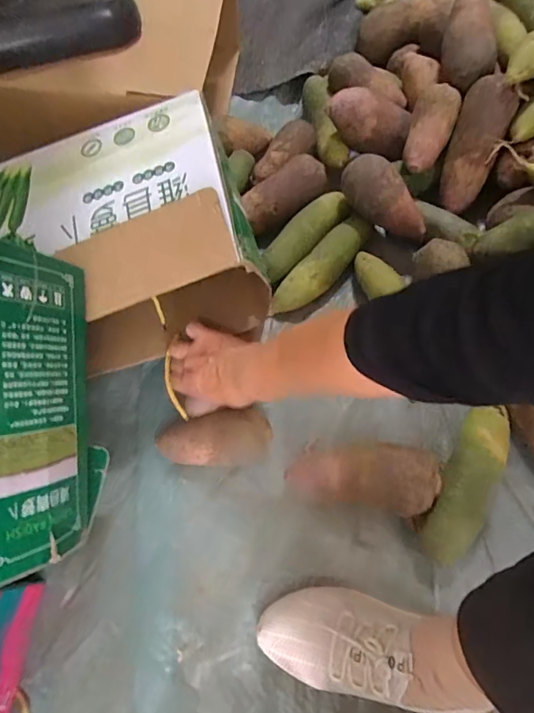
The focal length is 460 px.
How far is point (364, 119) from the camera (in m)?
0.673
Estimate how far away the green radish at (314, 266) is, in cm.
65.5
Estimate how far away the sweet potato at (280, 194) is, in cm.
67.9
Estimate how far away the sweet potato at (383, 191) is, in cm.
65.1
